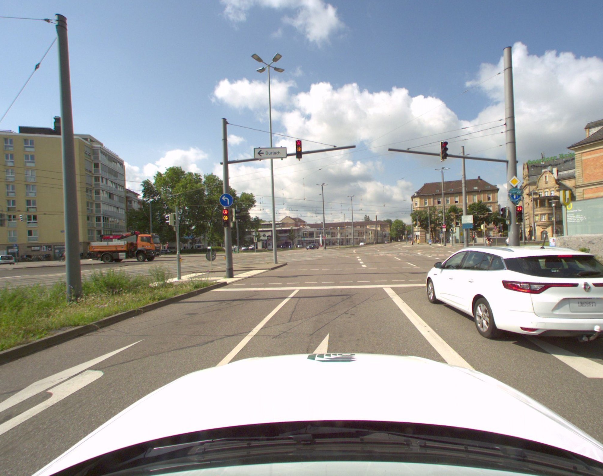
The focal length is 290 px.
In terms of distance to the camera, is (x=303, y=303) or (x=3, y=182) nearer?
(x=303, y=303)

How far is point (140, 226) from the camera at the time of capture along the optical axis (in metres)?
63.3

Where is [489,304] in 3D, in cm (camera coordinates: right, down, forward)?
(288, 100, 421)

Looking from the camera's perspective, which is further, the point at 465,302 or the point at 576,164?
the point at 576,164

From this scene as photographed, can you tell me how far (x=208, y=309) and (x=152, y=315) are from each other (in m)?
1.13

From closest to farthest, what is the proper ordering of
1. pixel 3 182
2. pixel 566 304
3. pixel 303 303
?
pixel 566 304 < pixel 303 303 < pixel 3 182

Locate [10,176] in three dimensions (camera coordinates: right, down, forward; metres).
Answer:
(-51.37, -10.80, 57.43)

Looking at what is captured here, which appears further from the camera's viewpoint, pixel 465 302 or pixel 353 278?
pixel 353 278

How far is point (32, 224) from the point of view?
5775 centimetres

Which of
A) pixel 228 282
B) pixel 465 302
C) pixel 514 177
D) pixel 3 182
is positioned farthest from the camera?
pixel 3 182

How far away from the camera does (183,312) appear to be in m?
6.79

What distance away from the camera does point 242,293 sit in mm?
9226

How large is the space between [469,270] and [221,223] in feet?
249

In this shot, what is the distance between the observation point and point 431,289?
7076mm

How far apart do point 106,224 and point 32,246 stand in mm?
11762

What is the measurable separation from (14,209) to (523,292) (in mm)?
75974

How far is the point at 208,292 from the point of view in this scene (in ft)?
32.1

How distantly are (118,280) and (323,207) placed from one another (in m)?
53.5

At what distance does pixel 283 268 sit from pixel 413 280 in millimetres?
9110

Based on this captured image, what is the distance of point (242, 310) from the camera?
6.95 meters

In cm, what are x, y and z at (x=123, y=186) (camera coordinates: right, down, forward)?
(-4447, -1288, 7887)

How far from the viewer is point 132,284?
31.9 ft

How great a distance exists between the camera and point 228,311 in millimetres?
6817
